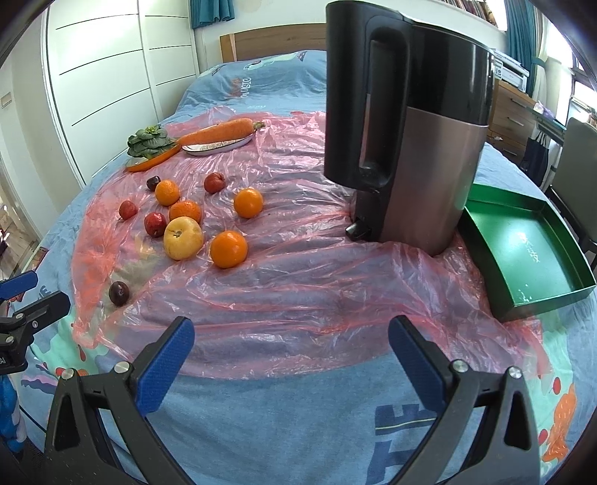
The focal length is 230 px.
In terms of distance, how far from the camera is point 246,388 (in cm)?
15.0

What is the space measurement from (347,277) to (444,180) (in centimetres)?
12.7

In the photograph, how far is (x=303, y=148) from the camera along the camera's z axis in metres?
0.39

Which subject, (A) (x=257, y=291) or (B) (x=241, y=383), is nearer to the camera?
(B) (x=241, y=383)

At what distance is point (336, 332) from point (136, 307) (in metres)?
0.20

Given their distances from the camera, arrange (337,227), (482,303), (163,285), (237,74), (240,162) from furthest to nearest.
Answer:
1. (237,74)
2. (240,162)
3. (337,227)
4. (163,285)
5. (482,303)

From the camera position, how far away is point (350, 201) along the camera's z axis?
29.6 centimetres

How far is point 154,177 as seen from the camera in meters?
0.37

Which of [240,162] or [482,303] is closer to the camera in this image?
[482,303]

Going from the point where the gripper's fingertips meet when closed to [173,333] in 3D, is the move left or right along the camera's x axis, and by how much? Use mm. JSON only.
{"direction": "left", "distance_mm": 55}

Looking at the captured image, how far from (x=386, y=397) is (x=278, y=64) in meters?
1.36

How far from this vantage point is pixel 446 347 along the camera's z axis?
14.8cm

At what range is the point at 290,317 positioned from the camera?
190mm

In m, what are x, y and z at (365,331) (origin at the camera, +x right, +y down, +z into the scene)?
(0.060, 0.066, 0.172)

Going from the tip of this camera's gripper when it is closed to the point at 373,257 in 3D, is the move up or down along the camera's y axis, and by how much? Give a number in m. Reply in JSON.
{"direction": "up", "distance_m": 0.029}

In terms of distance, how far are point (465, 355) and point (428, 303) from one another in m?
0.06

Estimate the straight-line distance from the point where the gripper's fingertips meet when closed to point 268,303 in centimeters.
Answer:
7.4

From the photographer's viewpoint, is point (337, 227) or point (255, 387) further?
point (337, 227)

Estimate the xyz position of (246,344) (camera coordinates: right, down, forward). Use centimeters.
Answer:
(-3.7, 7.8, 17.6)

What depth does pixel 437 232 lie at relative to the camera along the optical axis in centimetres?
20.7

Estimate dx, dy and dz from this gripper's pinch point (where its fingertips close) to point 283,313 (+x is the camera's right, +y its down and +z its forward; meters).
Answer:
(-0.008, 0.017, 0.064)

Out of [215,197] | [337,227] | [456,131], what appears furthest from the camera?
[215,197]

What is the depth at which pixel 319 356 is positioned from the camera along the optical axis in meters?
0.17

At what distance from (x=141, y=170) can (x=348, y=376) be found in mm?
595

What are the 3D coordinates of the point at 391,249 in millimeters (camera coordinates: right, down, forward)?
(98, -1, 210)

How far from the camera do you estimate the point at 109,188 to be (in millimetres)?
402
